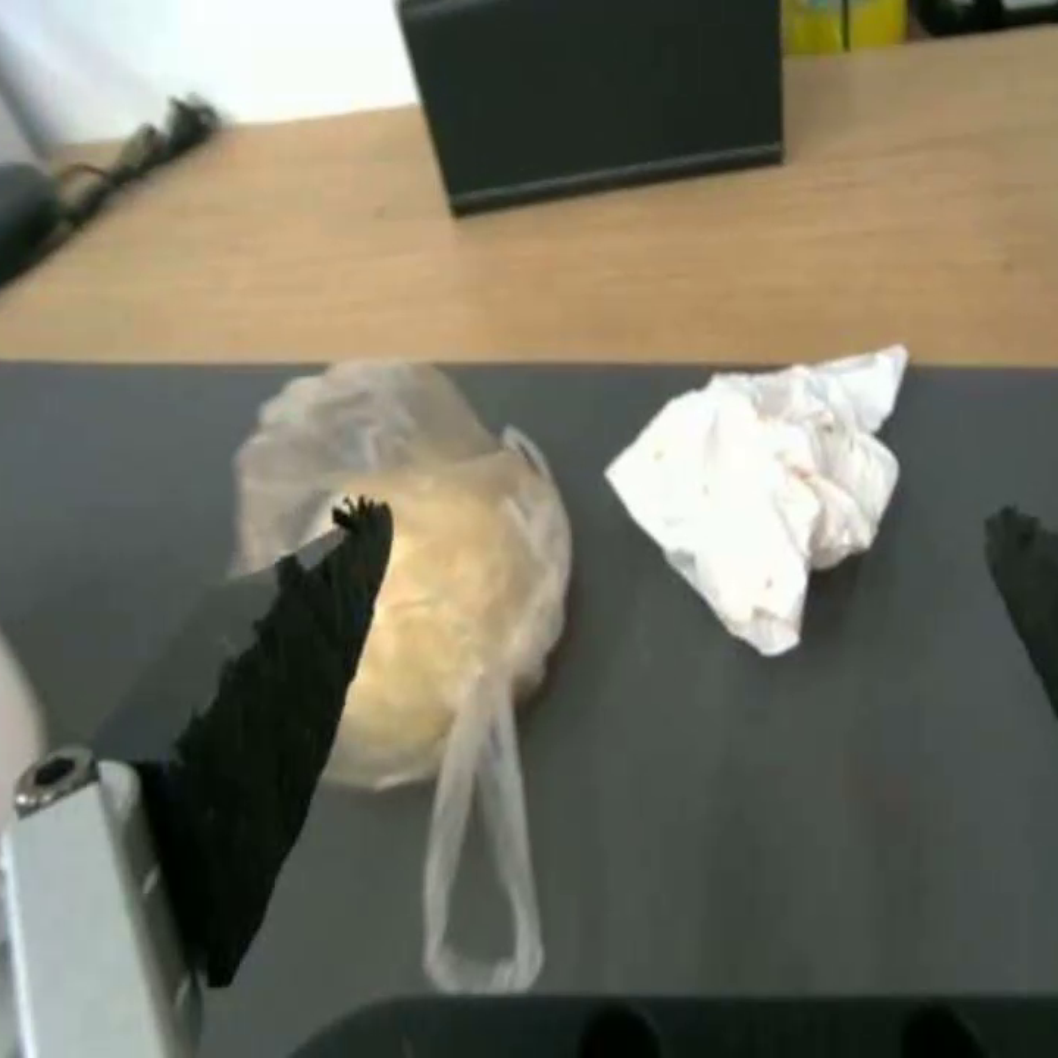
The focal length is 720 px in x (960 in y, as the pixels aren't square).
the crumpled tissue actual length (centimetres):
11.7
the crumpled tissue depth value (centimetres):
21.2
